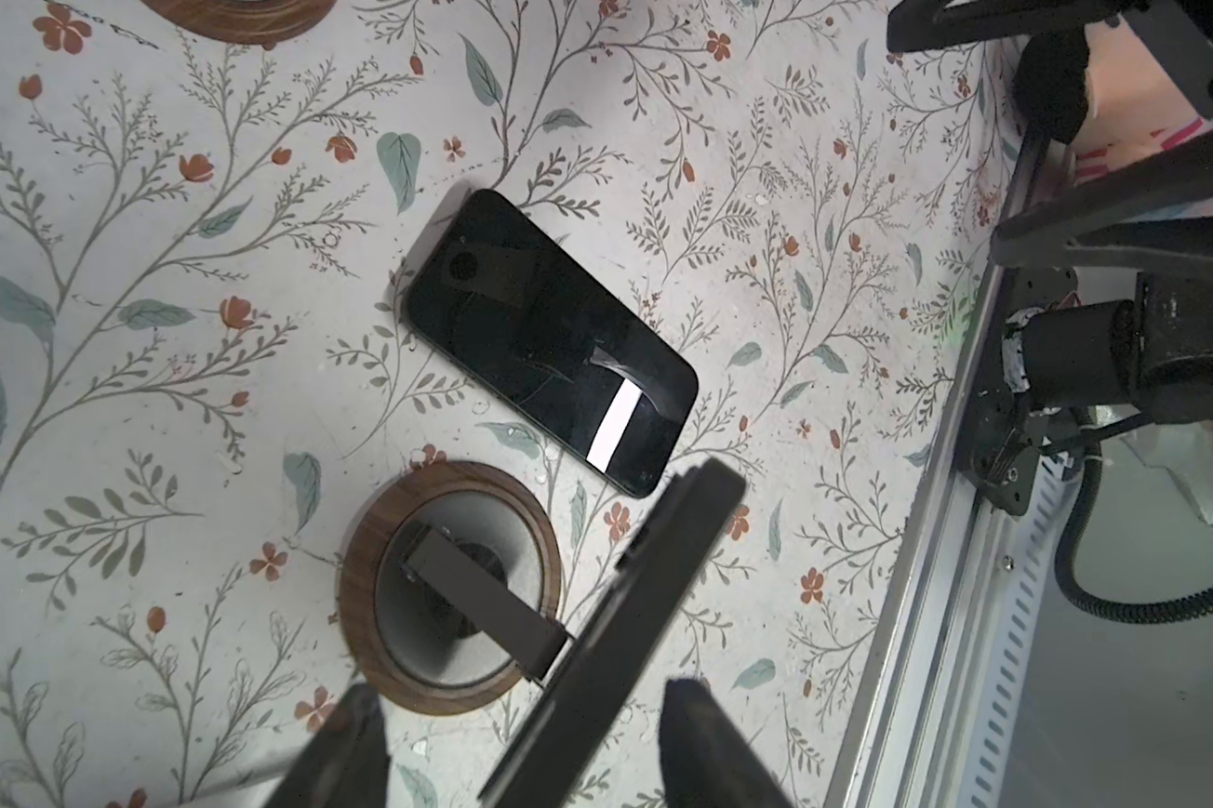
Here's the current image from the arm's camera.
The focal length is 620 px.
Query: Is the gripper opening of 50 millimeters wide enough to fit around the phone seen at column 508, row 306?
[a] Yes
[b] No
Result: b
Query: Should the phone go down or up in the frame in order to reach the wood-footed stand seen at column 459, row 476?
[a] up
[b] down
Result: b
